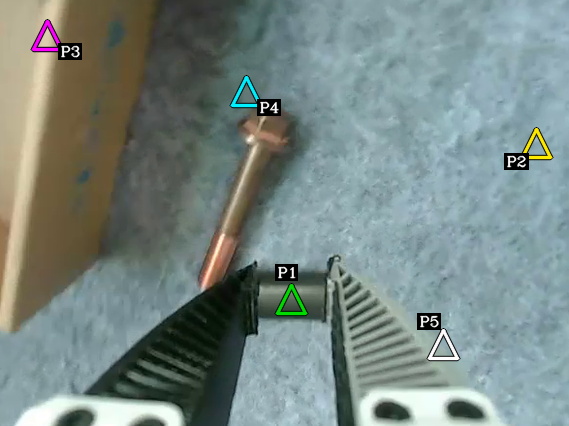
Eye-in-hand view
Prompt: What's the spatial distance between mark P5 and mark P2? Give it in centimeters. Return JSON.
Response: {"result_cm": 8.2}

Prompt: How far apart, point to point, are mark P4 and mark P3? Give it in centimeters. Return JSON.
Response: {"result_cm": 6.4}

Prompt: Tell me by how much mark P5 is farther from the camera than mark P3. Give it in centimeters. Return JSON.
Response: {"result_cm": 6.7}

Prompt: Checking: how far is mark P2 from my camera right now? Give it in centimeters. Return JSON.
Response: {"result_cm": 14.3}

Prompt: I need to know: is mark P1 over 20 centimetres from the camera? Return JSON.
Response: {"result": false}

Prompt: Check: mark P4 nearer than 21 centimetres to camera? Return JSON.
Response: {"result": true}

